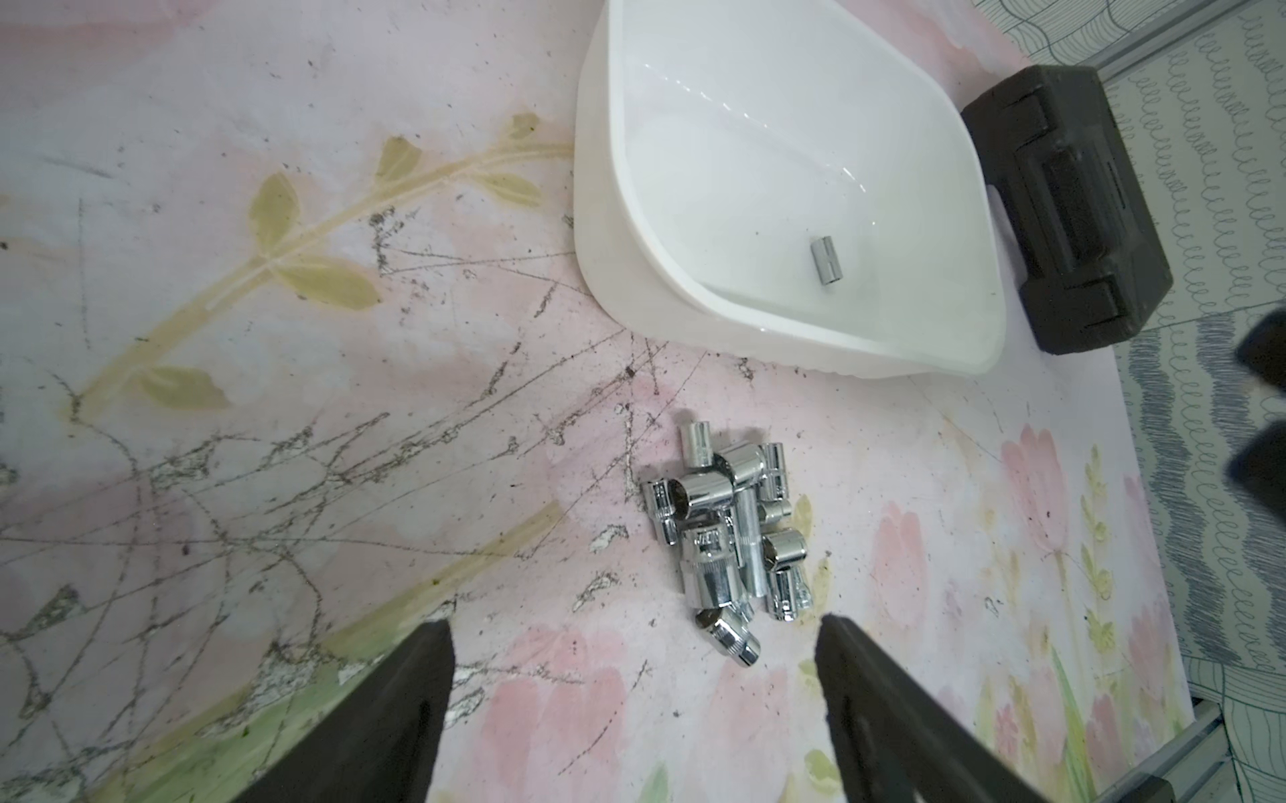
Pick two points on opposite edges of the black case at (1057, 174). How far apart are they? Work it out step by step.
True size ≈ 22.3 cm
Edges: (1022, 70), (1115, 342)
Size in pixels = √((1115 − 1022)² + (342 − 70)²) = 287 px
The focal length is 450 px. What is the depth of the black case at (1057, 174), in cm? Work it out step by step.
Distance from the camera = focal length × true size ÷ size in pixels = 450 × 22.3 ÷ 287 = 35.0 cm
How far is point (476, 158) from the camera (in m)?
0.183
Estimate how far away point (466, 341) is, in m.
0.168
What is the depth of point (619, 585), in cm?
18.0
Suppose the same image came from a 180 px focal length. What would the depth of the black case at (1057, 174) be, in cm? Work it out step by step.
Distance from the camera = focal length × true size ÷ size in pixels = 180 × 22.3 ÷ 287 = 14.0 cm
